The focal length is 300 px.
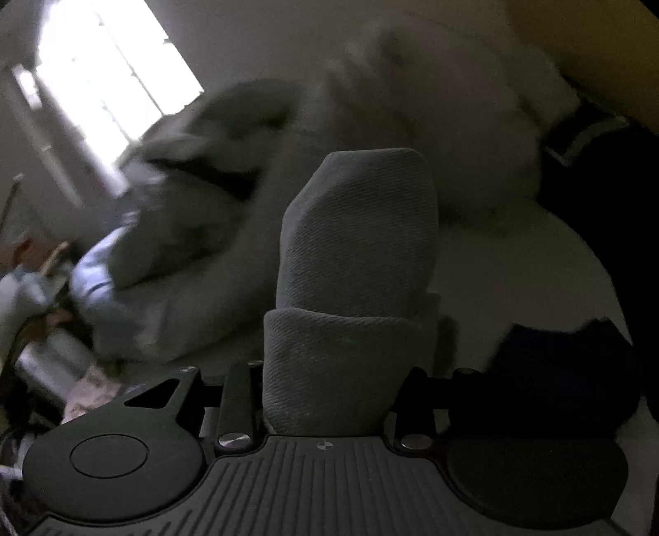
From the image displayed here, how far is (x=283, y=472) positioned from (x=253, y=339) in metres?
0.509

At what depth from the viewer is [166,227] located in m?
0.491

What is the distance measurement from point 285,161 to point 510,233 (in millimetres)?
372

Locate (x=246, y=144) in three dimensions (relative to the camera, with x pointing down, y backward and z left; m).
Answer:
(-0.227, -0.488, 0.136)

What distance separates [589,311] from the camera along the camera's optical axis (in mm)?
293

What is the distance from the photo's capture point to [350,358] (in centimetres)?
7.4

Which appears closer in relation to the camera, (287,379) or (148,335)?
(287,379)

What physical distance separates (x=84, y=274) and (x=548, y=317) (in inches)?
46.83

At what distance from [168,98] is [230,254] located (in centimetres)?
85.8

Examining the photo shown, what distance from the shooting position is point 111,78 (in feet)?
2.663

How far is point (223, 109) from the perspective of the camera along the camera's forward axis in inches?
18.55

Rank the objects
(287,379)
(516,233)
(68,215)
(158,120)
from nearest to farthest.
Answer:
(287,379), (516,233), (158,120), (68,215)

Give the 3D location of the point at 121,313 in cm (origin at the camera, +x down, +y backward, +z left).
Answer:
(9.2, -64.9, 50.8)

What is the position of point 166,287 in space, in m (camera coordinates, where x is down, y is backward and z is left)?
(0.024, -0.628, 0.356)

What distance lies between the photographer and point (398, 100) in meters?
0.387

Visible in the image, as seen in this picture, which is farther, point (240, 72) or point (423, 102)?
point (240, 72)

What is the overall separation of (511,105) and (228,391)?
0.454 meters

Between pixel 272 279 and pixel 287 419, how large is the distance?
0.416 metres

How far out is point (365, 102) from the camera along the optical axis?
0.395 meters

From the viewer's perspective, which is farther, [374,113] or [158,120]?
[158,120]

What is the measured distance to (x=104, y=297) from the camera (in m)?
0.692

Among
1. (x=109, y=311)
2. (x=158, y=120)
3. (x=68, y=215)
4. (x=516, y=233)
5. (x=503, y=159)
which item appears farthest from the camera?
(x=68, y=215)

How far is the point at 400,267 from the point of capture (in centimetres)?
7.3
